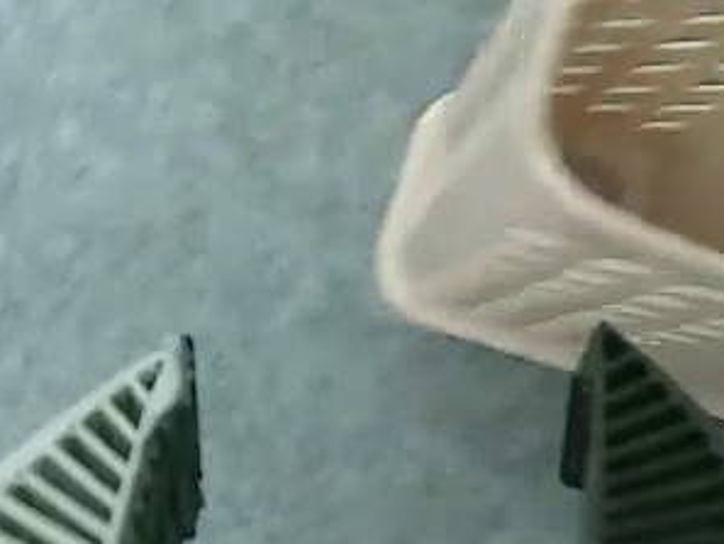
Compute the depth of the spot at 422,350 in camera coordinates. [mm] A rough figure will do.
The z-distance from the camera to the spot at 422,350 is 309 mm.
what depth is the spot at 132,206 at
[mm] A rough figure will do.
The spot at 132,206 has a depth from the camera of 304 mm.
Depth check: which is nearer the camera, the spot at 700,433 or the spot at 481,489?
Between the spot at 481,489 and the spot at 700,433, the nearer to the camera turns out to be the spot at 700,433.
